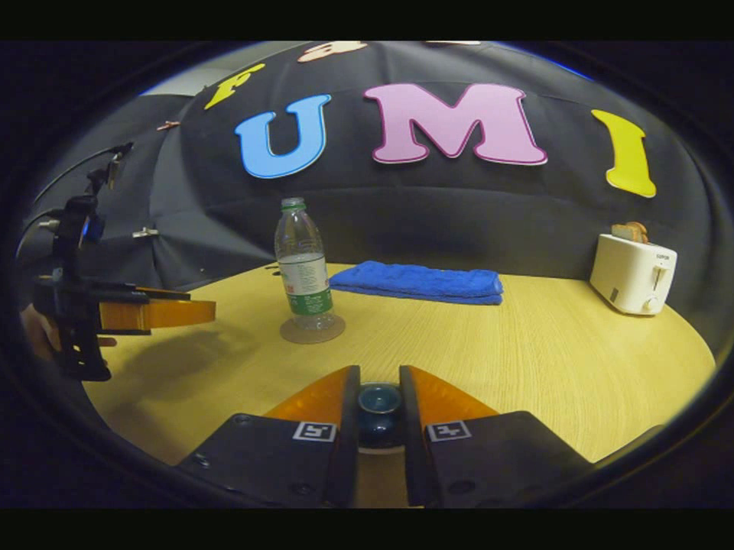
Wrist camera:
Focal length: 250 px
Query: What's the depth of the bottle at [303, 263] in this frame? In meters, please.
Result: about 0.319 meters
Query: The coaster at [312, 336] is how far from the camera? In meters, please.
Result: about 0.347 meters
Query: Report the depth value at the teacup lid at [379, 405]. In meters, please.
Result: about 0.103 meters
Query: Which sits in front relative to the camera, pixel [251, 139] or pixel [507, 332]?
Result: pixel [507, 332]
Query: In this photo, does pixel [400, 221] lie less than 0.24 meters from the point the shot was taken from? (Y/N)
Result: N
